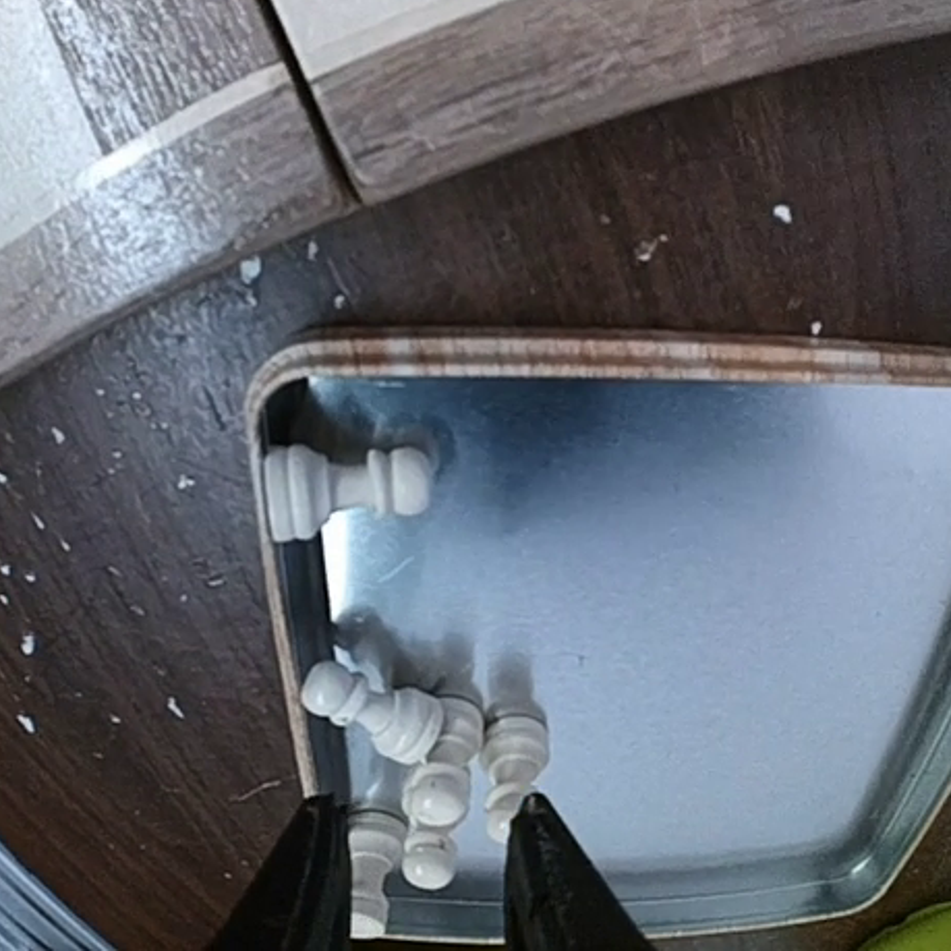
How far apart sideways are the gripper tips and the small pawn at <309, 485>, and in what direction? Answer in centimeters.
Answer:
I need to move sideways to line up with the small pawn at <309, 485>, and the move is 1.8 centimeters to the left.
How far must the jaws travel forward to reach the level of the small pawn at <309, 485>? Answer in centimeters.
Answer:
In the pointing direction, the distance still to close between the jaws and the small pawn at <309, 485> is 3.6 centimeters.
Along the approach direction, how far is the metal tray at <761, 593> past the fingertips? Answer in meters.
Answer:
The remaining forward travel before the fingers are even with the metal tray at <761, 593> is 0.046 meters.
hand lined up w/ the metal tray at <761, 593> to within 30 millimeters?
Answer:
Nope
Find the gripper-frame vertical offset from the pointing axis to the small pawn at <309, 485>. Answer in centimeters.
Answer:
The gripper's vertical error to the small pawn at <309, 485>, expressed in its own frame, is 3.7 centimeters up.
